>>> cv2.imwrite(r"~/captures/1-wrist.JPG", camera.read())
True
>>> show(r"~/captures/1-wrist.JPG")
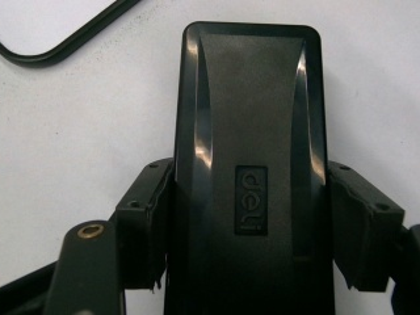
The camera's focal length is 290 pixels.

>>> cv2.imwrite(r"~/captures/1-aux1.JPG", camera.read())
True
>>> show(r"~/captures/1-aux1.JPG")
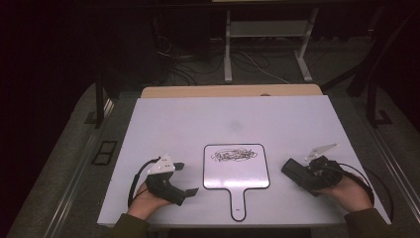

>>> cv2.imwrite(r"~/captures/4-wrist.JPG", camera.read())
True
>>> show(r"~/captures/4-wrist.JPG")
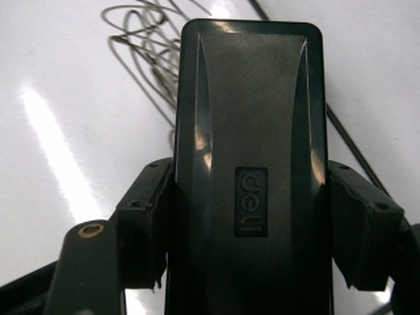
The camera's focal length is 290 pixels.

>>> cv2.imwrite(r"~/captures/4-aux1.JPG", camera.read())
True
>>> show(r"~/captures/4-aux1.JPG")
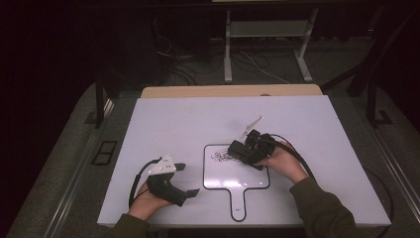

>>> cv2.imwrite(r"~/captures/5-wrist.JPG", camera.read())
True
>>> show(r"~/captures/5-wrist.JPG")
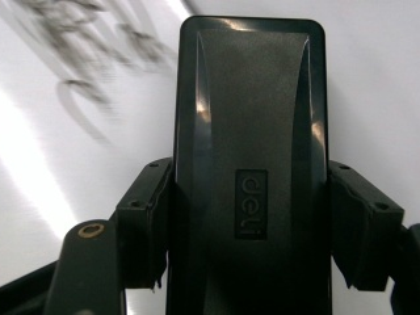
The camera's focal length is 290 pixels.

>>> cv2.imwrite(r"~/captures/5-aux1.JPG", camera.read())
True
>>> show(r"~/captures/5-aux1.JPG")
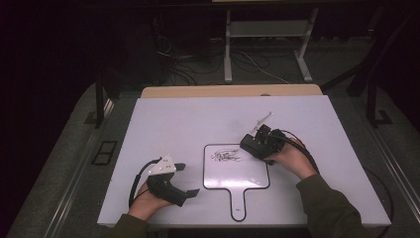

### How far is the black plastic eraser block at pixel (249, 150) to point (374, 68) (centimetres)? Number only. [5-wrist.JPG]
9.5

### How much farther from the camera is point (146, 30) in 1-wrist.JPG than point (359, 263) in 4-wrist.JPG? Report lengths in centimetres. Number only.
6.7

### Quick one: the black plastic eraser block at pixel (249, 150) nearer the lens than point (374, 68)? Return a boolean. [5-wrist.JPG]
true

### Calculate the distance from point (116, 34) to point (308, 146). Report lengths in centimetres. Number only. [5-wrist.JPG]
9.4

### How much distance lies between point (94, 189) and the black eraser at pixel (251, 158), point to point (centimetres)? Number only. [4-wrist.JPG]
7.1

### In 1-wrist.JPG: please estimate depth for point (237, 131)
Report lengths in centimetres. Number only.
8.1

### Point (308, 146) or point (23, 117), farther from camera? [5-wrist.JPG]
point (23, 117)

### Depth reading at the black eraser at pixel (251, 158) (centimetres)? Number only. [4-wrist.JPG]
7.9

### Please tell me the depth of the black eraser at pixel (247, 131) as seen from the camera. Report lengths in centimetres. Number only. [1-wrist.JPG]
8.1

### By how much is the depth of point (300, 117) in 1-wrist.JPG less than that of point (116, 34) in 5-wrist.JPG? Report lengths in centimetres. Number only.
4.1

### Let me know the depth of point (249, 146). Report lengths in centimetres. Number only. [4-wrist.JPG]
8.0

